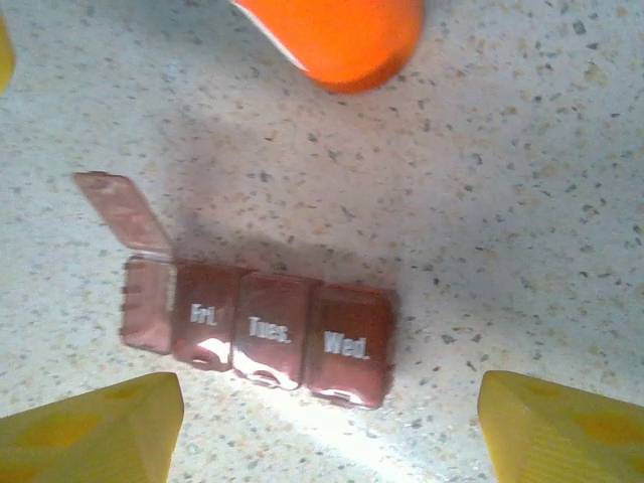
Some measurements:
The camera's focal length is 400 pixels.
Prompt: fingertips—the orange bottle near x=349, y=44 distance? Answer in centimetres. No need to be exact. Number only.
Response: 10

